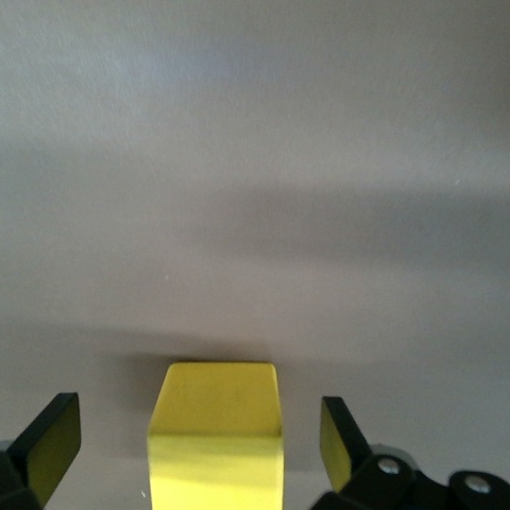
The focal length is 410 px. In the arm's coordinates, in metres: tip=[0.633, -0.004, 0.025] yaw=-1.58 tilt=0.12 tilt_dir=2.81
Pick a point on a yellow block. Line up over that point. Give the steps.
Yellow block: at (215, 430)
Where the gripper would land: (204, 406)
Gap right in the image ≈ 0.005 m
Gap up in the image ≈ 0.000 m
Image right, in the arm's axes = (cos(yaw), sin(yaw)) = (cos(-1.58), sin(-1.58)) = (-0.009, -1.000)
Image up, in the arm's axes = (-sin(yaw), cos(yaw)) = (1.000, -0.009)
Move = gap right × image right + gap up × image up = 0.005 × (-0.009, -1.000) + 0.000 × (1.000, -0.009) = (0.000, -0.005) m
New position = tip + move = (0.633, -0.004) + (0.000, -0.005) = (0.633, -0.009) m
Length of the move = √(0.000² + (-0.005)²) = 0.005 m
Lined up before moving (within 0.02 m)? 0.005 < 0.02, so yes
